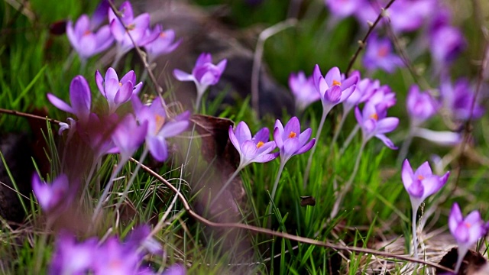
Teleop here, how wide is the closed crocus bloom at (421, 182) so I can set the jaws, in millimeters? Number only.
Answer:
33
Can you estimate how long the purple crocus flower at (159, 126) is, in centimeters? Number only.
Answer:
4.3
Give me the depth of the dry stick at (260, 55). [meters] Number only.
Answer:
0.878
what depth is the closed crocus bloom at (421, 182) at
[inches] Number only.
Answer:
23.6
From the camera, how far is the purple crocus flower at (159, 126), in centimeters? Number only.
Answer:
54.9
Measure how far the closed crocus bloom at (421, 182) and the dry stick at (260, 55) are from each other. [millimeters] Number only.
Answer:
321
